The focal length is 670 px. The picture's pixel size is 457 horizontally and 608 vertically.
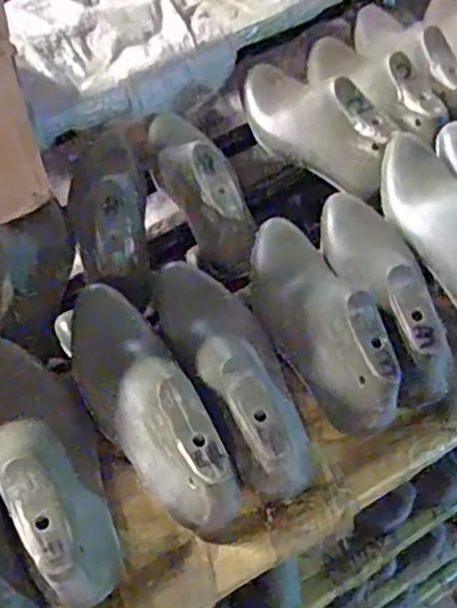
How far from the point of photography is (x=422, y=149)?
0.692 metres

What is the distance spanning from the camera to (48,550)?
0.380 m

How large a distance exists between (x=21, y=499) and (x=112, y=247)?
298mm

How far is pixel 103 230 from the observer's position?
0.659 metres

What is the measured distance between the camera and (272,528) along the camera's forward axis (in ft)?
1.493

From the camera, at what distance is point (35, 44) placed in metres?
0.864

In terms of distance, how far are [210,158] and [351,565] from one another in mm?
437

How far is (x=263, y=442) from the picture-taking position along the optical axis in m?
0.433

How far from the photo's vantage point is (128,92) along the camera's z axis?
0.837 metres

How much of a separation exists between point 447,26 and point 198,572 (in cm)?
75.0

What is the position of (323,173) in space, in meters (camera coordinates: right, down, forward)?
(0.109, -0.137, 0.797)

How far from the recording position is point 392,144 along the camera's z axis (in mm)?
700

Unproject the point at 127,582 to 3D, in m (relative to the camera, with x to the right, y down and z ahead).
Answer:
(-0.071, 0.194, 0.436)

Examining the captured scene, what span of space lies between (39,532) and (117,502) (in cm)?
10.2

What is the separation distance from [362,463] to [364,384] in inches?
2.46

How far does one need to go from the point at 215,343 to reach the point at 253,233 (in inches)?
6.90

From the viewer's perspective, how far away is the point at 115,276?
0.622m

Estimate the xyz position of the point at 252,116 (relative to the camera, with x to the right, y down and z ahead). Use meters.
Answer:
(0.032, -0.211, 0.863)
